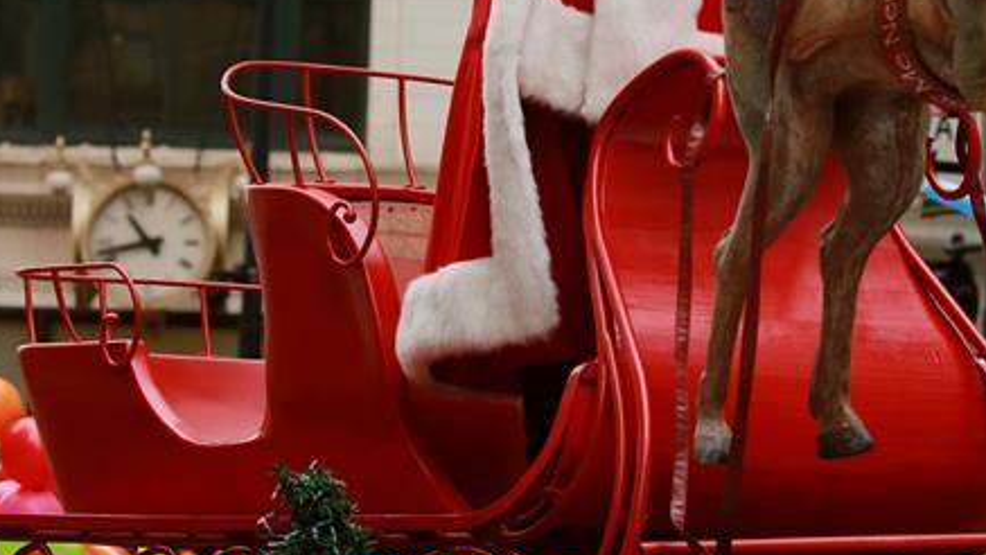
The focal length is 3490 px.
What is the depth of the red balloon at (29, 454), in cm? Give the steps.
Edge pixels: (20, 417), (40, 492)
Physical span ≈ 25.3 cm
Span in the image = √((40 - 20)² + (492 - 417)²) = 78 px
Distance from the camera = focal length × physical span / span in the image = 3490 × 25.3 / 78 = 1132.0 cm
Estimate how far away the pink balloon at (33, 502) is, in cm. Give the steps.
Edge pixels: (0, 502), (59, 504)
Physical span ≈ 18.4 cm
Span in the image = √((59 - 0)² + (504 - 502)²) = 59 px
Distance from the camera = focal length × physical span / span in the image = 3490 × 18.4 / 59 = 1088.4 cm
